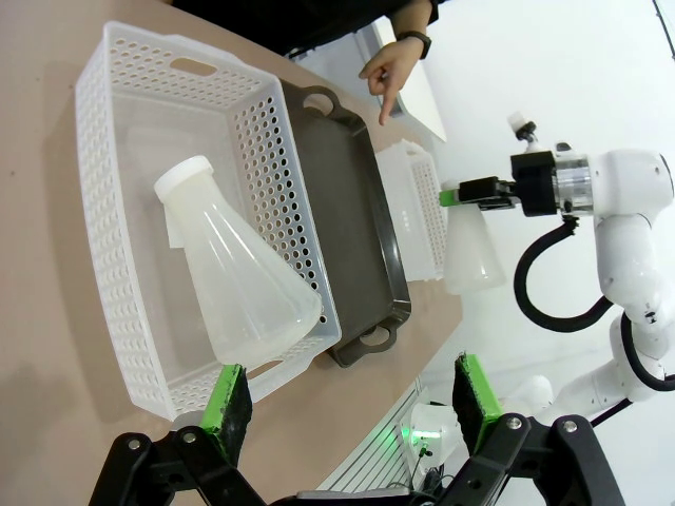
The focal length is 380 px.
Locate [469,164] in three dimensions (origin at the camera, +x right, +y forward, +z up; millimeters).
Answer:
(623, 1684, 437)

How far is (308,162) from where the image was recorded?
541 mm

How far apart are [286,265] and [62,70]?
0.870 feet

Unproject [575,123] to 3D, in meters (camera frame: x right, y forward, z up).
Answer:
(1.064, 1.401, 0.600)

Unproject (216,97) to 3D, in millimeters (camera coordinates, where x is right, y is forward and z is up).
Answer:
(-128, 370, 172)

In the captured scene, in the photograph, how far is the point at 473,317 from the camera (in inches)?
69.66

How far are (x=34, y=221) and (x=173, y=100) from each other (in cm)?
19.2

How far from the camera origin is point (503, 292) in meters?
1.681

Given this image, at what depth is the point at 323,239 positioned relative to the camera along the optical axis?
0.530 metres

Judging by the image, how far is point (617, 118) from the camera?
128.3 centimetres

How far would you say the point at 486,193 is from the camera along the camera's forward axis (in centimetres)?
48.4

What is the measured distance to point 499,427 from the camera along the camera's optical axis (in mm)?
97

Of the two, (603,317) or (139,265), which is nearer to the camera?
(139,265)

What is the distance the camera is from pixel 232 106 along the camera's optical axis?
0.403 meters

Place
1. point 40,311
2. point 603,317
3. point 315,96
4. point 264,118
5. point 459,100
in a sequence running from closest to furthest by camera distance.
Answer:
point 40,311
point 264,118
point 315,96
point 603,317
point 459,100

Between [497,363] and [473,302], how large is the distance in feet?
1.093

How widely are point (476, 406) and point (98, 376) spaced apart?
0.829ft

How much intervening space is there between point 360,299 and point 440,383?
4.950ft

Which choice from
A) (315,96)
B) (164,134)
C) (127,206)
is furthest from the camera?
(315,96)

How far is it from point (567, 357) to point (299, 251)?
168.0cm

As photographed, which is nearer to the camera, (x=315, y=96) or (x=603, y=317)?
(x=315, y=96)

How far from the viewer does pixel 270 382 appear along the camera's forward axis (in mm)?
293

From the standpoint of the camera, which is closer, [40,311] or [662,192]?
[40,311]
